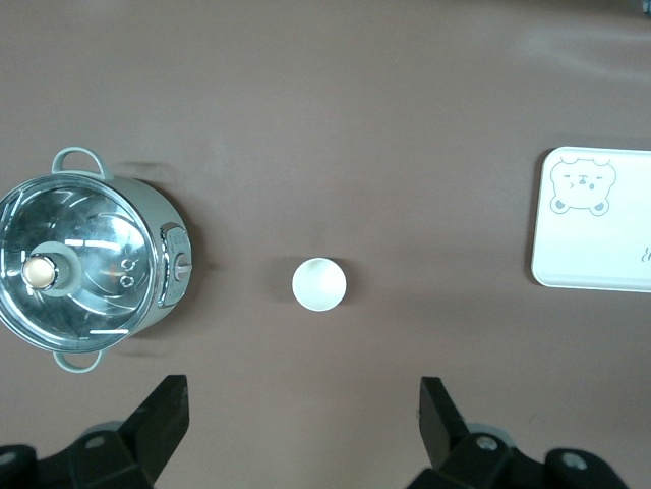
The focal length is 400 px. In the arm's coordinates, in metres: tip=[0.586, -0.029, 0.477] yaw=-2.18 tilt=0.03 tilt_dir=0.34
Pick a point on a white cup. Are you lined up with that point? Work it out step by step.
White cup: at (319, 279)
Going straight down, the gripper lands at: (329, 272)
Gap right in the image ≈ -0.014 m
Gap up in the image ≈ -0.010 m
Image right, in the arm's axes = (cos(yaw), sin(yaw)) = (cos(-2.18), sin(-2.18)) = (-0.572, -0.820)
Image up, in the arm's axes = (-sin(yaw), cos(yaw)) = (0.820, -0.572)
Move = gap right · image right + gap up · image up = -0.014 · (-0.572, -0.820) + (-0.010) · (0.820, -0.572) = (0.000, 0.017) m
New position = tip + move = (0.586, -0.029) + (0.000, 0.017) = (0.586, -0.012) m
Distance to move = √(0.000² + 0.017²) = 0.017 m
Lined up (within 0.02 m)? 0.017 < 0.02, so yes
